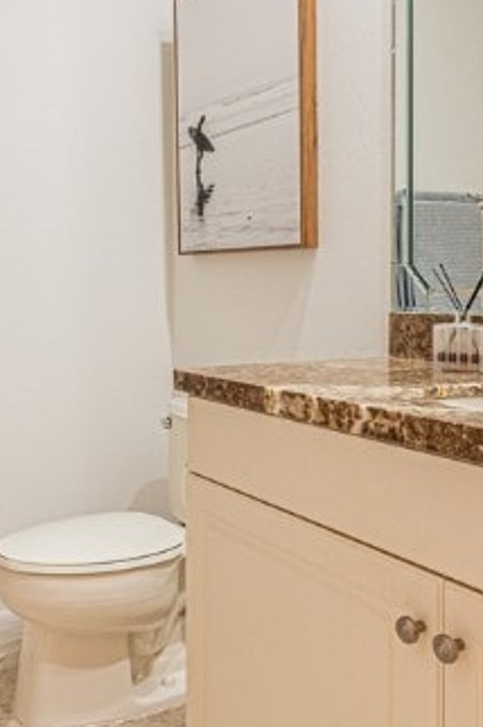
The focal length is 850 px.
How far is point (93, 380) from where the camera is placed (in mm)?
2373

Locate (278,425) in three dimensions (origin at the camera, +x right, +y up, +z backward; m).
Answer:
(0.05, -0.08, -1.16)

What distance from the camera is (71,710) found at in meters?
1.86

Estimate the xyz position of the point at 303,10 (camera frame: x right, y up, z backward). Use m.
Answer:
(0.14, 0.78, -1.79)

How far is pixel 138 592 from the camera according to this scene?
1.78 meters

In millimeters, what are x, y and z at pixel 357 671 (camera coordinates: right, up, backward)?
(130, -346, -1041)

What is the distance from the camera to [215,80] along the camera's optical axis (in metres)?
2.10

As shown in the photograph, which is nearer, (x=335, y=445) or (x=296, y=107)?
(x=335, y=445)

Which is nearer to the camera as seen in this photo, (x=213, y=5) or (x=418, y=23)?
(x=418, y=23)

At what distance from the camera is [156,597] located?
5.94 ft

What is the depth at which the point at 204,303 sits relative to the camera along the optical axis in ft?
7.61

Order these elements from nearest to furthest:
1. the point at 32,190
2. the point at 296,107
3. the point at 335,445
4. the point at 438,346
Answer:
the point at 335,445
the point at 438,346
the point at 296,107
the point at 32,190

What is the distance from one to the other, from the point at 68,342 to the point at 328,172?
90 centimetres

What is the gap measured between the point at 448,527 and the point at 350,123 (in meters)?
1.08

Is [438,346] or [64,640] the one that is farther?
[64,640]

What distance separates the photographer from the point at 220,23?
6.79ft

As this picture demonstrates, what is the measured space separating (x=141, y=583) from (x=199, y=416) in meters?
0.58

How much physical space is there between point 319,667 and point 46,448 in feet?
4.48

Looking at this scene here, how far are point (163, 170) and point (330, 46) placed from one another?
0.78m

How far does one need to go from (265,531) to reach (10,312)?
1254 millimetres

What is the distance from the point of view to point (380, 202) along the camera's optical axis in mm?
1702

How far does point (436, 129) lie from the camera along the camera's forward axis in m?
1.59

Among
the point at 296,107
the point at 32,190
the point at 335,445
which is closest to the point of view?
the point at 335,445
